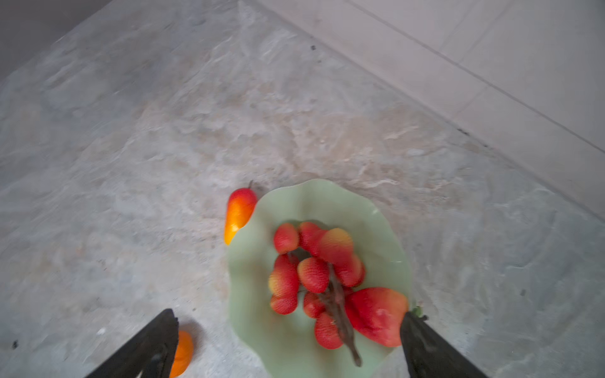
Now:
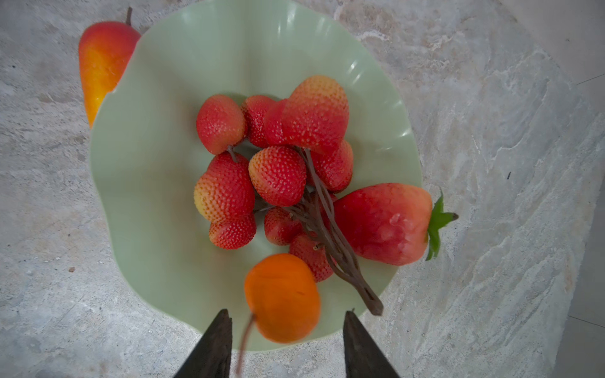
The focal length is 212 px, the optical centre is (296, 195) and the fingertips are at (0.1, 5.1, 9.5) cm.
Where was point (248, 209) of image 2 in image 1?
[295, 290]
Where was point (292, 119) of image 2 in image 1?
[321, 250]
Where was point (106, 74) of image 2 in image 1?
[238, 214]
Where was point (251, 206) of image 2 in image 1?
[297, 289]
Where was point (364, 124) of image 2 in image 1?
[375, 245]
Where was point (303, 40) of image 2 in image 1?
[335, 198]
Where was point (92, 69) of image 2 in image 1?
[233, 212]
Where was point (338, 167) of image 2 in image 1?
[349, 274]
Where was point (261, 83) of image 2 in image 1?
[310, 214]
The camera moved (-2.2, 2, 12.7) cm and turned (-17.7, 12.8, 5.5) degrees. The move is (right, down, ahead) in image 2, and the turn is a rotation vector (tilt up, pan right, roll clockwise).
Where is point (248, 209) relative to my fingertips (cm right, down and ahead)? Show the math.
Same point in image 1: (295, 290)
Lens distortion: small, but non-square pixels can throw off triangulation
Estimated depth ≈ 14.8 cm
Right of the camera = (x - centre x) · depth / focal length = (248 - 296) · 14.8 / 212 = -3.4 cm
Down from the camera = (y - centre y) · depth / focal length = (209 - 195) · 14.8 / 212 = 1.0 cm
Offset = (right, down, depth) - fingertips = (-3.4, 1.0, 14.8) - (0.1, 5.1, 9.5) = (-3.5, -4.1, 5.3) cm
Between the fingers? no
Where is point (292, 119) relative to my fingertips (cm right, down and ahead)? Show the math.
Same point in image 1: (321, 250)
Lens distortion: small, but non-square pixels can throw off triangulation
Estimated depth ≈ 12.5 cm
Right of the camera ≈ -0.2 cm
Down from the camera ≈ -4.2 cm
Offset = (right, down, depth) - fingertips = (-0.2, -4.2, 12.5) - (0.1, 5.1, 9.5) = (-0.3, -9.3, 3.0) cm
Between the fingers? no
